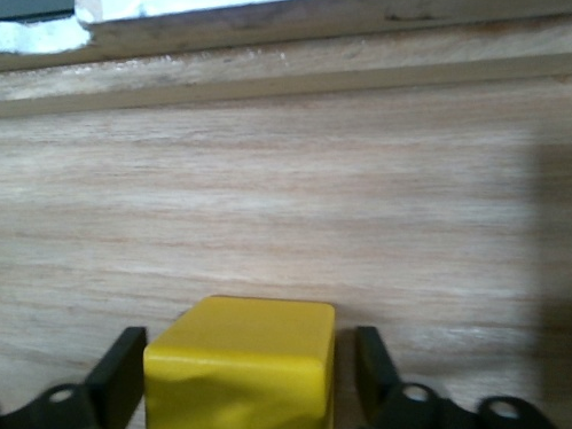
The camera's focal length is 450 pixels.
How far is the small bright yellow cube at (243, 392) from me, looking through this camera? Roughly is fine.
0.12 m

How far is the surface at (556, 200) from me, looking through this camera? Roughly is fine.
0.15 m

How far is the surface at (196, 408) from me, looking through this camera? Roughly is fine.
0.12 m

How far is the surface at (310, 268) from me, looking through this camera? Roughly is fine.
0.16 m

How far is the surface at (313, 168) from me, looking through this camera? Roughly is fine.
0.16 m

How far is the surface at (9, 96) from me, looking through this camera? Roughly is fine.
0.13 m

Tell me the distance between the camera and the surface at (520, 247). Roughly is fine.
0.15 m

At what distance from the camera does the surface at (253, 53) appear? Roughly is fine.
0.12 m

